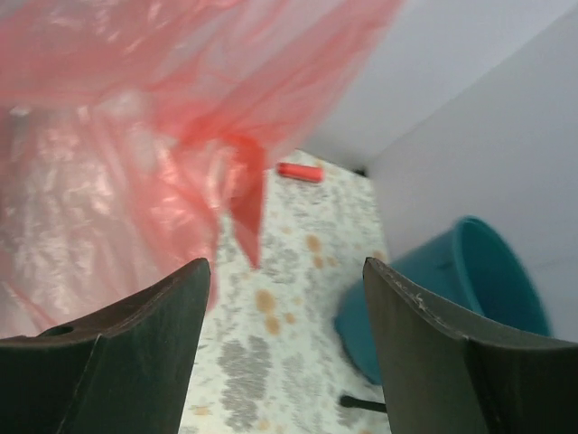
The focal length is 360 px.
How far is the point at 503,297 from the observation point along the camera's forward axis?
1.991 feet

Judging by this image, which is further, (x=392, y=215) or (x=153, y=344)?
(x=392, y=215)

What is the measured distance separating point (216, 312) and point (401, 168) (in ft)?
1.978

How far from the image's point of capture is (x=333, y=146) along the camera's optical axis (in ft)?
3.027

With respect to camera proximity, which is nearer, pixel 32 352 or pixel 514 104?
pixel 32 352

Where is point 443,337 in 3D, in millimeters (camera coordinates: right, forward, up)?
(32, 74, -24)

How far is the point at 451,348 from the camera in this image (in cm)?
7.0

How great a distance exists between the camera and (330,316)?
65.9cm

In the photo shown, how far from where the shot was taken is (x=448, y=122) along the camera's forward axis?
2.678 feet

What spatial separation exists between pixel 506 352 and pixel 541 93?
0.807m

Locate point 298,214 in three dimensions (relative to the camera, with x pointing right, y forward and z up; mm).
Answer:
(19, 730, 13)

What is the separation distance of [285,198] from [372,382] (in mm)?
382

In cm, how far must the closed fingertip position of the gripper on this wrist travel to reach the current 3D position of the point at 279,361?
44.9

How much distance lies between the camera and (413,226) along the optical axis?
0.832 m

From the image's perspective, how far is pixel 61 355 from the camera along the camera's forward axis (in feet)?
0.178

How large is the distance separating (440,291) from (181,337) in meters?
0.436

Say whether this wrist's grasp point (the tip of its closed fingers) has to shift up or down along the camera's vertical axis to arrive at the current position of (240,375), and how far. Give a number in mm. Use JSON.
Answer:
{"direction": "down", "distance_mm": 201}

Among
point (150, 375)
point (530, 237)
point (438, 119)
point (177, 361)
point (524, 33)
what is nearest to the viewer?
point (150, 375)

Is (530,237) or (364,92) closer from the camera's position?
(530,237)

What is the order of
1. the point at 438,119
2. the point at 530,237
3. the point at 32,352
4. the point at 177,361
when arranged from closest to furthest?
the point at 32,352, the point at 177,361, the point at 530,237, the point at 438,119

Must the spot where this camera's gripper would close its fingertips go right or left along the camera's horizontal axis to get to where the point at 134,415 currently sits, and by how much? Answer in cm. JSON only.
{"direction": "left", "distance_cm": 3.4}

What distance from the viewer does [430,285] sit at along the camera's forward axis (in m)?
0.498

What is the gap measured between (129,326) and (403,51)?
0.757 metres

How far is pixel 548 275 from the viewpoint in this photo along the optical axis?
599 mm

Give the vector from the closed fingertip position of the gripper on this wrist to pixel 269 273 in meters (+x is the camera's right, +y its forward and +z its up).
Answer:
(-0.033, 0.468, -0.072)

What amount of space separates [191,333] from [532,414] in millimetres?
100

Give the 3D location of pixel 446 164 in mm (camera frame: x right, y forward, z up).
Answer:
(355, 797, 128)
